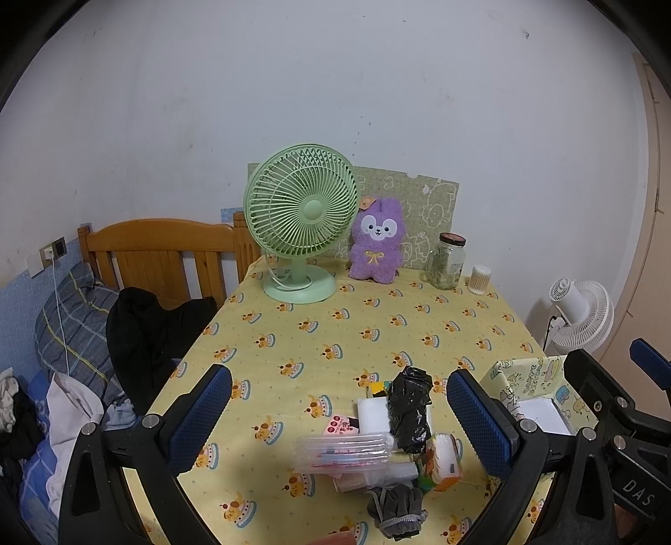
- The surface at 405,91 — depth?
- 51.0 centimetres
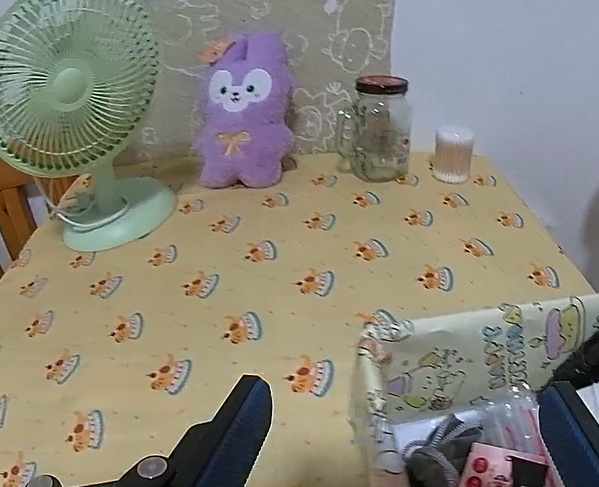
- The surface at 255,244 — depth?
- 47.8 centimetres
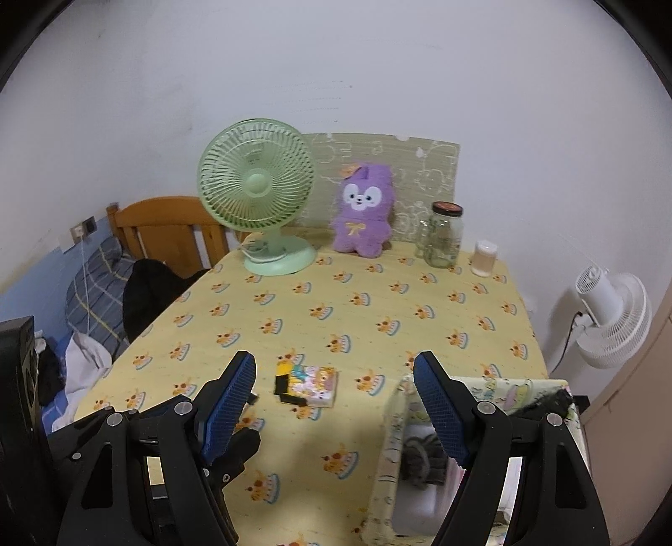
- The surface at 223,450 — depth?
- 7.1 centimetres
